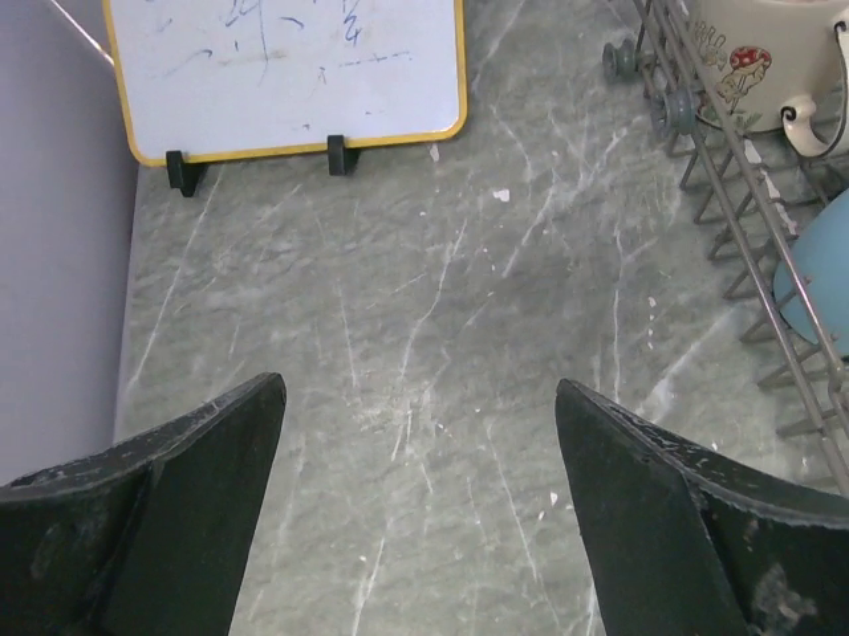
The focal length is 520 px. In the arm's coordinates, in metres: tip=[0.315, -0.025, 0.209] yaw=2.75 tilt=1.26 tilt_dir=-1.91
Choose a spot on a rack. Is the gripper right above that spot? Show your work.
Rack: at (667, 47)
Spot straight below the gripper: (489, 467)
Gap right in the picture ≈ 0.143 m
Gap up in the picture ≈ 0.278 m
Picture right, in the arm's axes = (cos(yaw), sin(yaw)) = (cos(2.75), sin(2.75)) = (-0.924, 0.382)
Picture up, in the arm's axes = (-sin(yaw), cos(yaw)) = (-0.382, -0.924)
Move = gap right · picture right + gap up · picture up = 0.143 · (-0.924, 0.382) + 0.278 · (-0.382, -0.924) = (-0.238, -0.202) m
New position = tip + move = (0.315, -0.025) + (-0.238, -0.202) = (0.077, -0.227) m
Distance to move = √((-0.238)² + (-0.202)²) = 0.312 m
Lined up (within 0.02 m)? 0.312 ≥ 0.02, so no
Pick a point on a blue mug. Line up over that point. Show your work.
Blue mug: at (820, 251)
Spot straight below the gripper: (489, 467)
Gap right in the picture ≈ 0.180 m
Gap up in the picture ≈ 0.095 m
Picture right, in the arm's axes = (cos(yaw), sin(yaw)) = (cos(2.75), sin(2.75)) = (-0.924, 0.382)
Picture up, in the arm's axes = (-sin(yaw), cos(yaw)) = (-0.382, -0.924)
Move = gap right · picture right + gap up · picture up = 0.180 · (-0.924, 0.382) + 0.095 · (-0.382, -0.924) = (-0.203, -0.019) m
New position = tip + move = (0.315, -0.025) + (-0.203, -0.019) = (0.112, -0.044) m
Distance to move = √((-0.203)² + (-0.019)²) = 0.204 m
Lined up to begin with (within 0.02 m)? 0.204 ≥ 0.02, so no
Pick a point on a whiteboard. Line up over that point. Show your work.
Whiteboard: at (226, 78)
Spot straight below the gripper: (489, 467)
Gap right in the picture ≈ -0.195 m
Gap up in the picture ≈ 0.306 m
Picture right, in the arm's axes = (cos(yaw), sin(yaw)) = (cos(2.75), sin(2.75)) = (-0.924, 0.382)
Picture up, in the arm's axes = (-sin(yaw), cos(yaw)) = (-0.382, -0.924)
Move = gap right · picture right + gap up · picture up = -0.195 · (-0.924, 0.382) + 0.306 · (-0.382, -0.924) = (0.063, -0.357) m
New position = tip + move = (0.315, -0.025) + (0.063, -0.357) = (0.378, -0.382) m
Distance to move = √(0.063² + (-0.357)²) = 0.363 m
Lined up to begin with (within 0.02 m)? 0.363 ≥ 0.02, so no
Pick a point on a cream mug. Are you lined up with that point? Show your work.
Cream mug: at (774, 53)
Spot straight below the gripper: (489, 467)
Gap right in the picture ≈ 0.187 m
Gap up in the picture ≈ 0.224 m
Picture right, in the arm's axes = (cos(yaw), sin(yaw)) = (cos(2.75), sin(2.75)) = (-0.924, 0.382)
Picture up, in the arm's axes = (-sin(yaw), cos(yaw)) = (-0.382, -0.924)
Move = gap right · picture right + gap up · picture up = 0.187 · (-0.924, 0.382) + 0.224 · (-0.382, -0.924) = (-0.258, -0.136) m
New position = tip + move = (0.315, -0.025) + (-0.258, -0.136) = (0.057, -0.161) m
Distance to move = √((-0.258)² + (-0.136)²) = 0.292 m
Lined up (within 0.02 m)? 0.292 ≥ 0.02, so no
